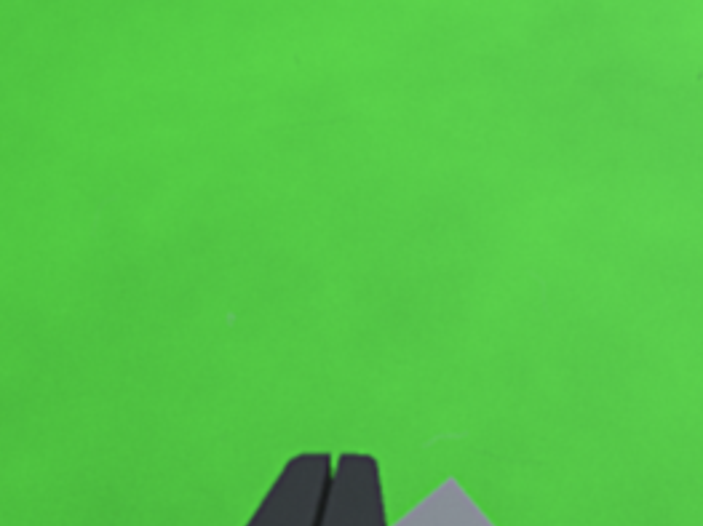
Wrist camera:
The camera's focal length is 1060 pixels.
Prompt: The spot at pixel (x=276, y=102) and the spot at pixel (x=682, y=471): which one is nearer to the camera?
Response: spot at pixel (x=682, y=471)

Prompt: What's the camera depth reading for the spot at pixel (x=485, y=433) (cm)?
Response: 20.6

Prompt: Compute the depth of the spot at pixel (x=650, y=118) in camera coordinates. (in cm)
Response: 24.0

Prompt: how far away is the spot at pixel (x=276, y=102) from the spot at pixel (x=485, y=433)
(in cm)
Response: 9.5

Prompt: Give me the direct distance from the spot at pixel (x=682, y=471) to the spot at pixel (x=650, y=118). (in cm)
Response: 8.4

